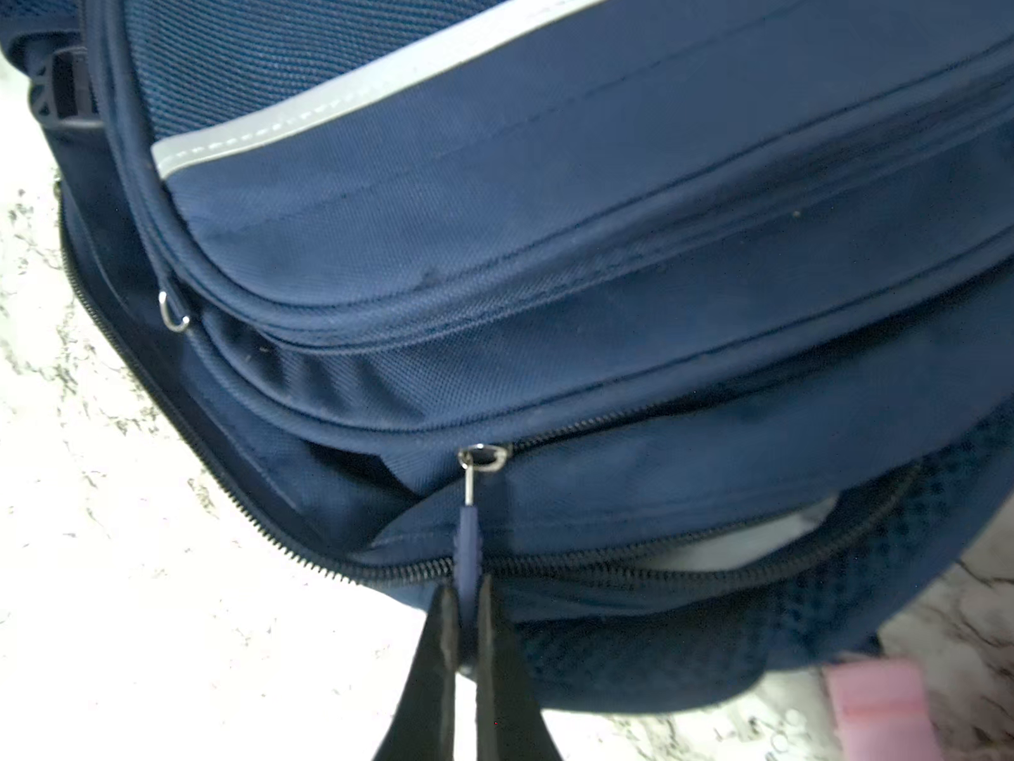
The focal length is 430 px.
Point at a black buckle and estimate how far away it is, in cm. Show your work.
Location: (63, 96)
Endpoints: (53, 53), (69, 128)
Apparent span = √((69 − 53)² + (128 − 53)²) = 77 px
Real span ≈ 2.5 cm
Depth = focal length × real span ÷ apparent span = 430 × 2.5 ÷ 77 = 14.0 cm
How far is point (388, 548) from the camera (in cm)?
11.0
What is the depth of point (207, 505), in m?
0.161
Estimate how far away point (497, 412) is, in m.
0.091
